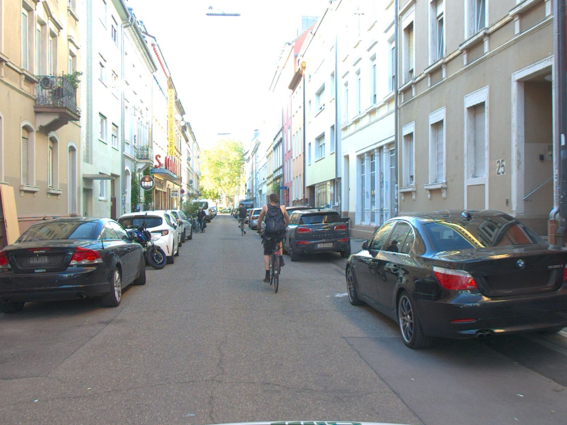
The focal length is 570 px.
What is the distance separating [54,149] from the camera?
2041 centimetres

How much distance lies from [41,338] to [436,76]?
13.0 m

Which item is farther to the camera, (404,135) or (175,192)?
(175,192)

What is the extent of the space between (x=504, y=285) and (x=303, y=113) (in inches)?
1467

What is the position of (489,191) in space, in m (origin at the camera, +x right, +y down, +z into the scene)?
(4.71, -0.47, 13.06)

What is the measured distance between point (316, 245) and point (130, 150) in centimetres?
2318

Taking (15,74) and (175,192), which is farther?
(175,192)

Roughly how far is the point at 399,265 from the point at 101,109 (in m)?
23.7

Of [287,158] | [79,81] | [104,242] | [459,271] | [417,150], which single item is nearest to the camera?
[459,271]

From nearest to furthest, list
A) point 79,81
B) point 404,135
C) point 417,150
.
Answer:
point 417,150 < point 404,135 < point 79,81

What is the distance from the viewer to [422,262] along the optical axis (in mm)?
6333

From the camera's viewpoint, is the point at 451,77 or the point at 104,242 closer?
the point at 104,242

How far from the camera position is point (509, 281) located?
225 inches

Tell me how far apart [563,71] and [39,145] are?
50.0 ft

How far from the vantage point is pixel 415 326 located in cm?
653

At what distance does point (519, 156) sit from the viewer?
11.8 m

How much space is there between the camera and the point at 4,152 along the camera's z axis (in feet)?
50.4

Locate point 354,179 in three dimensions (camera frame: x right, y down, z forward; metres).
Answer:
(3.32, -1.47, 26.63)

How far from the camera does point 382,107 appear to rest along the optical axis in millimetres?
22096

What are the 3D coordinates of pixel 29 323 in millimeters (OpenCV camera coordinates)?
(-3548, 1476, 8013)

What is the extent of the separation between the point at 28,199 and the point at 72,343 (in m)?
11.9

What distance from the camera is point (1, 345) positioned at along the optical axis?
6.73 metres

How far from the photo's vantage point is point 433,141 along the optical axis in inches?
657
